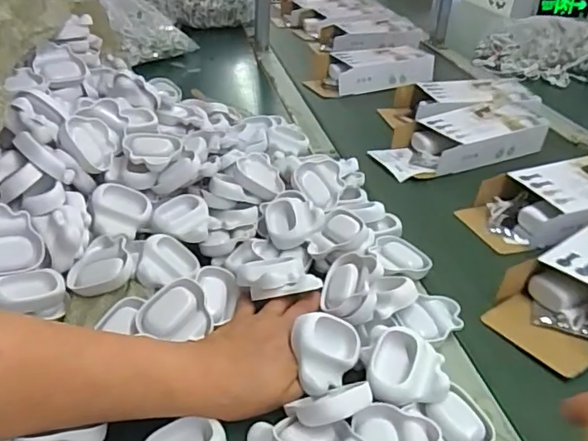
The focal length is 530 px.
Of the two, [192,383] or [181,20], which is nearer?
[192,383]

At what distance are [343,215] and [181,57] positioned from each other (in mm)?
736

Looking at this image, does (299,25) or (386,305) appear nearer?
(386,305)

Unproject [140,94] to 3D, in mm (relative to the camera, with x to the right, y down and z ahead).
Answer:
(-192, -158, 667)

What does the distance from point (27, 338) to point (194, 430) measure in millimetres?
140

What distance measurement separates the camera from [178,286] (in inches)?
18.85

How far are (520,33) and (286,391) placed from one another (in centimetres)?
100.4

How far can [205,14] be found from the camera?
4.214 feet

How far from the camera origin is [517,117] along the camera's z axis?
2.590ft

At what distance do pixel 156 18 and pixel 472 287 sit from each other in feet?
2.83

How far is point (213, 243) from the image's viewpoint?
0.56m

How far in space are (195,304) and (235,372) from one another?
9.1 centimetres

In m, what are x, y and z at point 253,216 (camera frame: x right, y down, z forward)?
(-0.045, -0.004, 0.594)

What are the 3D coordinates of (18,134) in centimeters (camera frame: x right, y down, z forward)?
(-26.8, -8.4, 51.8)

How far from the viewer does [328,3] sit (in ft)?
4.62

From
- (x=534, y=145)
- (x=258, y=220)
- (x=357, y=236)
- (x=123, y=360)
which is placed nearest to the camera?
(x=123, y=360)

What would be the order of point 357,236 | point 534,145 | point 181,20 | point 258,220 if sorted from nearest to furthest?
1. point 357,236
2. point 258,220
3. point 534,145
4. point 181,20

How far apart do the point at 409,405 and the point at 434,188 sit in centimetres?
36.8

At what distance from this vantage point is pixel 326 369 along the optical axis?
424 mm

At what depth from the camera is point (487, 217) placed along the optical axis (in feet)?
2.14

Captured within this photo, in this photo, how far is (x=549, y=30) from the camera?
110.8 cm

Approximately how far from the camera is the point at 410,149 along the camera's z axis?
2.622ft
